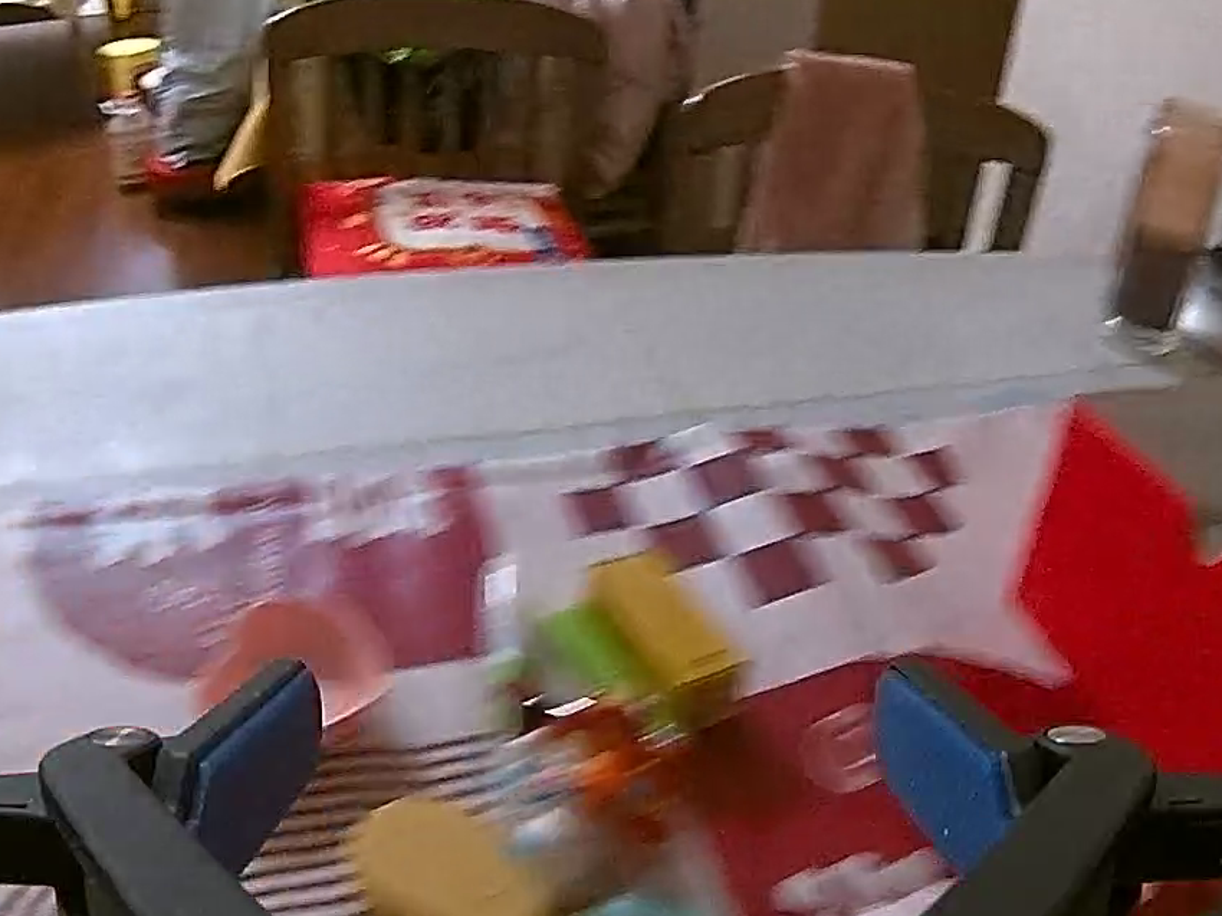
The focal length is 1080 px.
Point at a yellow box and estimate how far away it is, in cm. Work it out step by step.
Location: (639, 593)
Opposite edges: (614, 561), (728, 711)
Apparent span = √((728 − 614)² + (711 − 561)²) = 188 px
Physical span ≈ 7.4 cm
Depth = focal length × physical span / apparent span = 1080 × 7.4 / 188 = 42.5 cm
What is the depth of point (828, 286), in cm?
72.7
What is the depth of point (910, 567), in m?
0.476
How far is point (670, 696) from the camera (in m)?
0.377
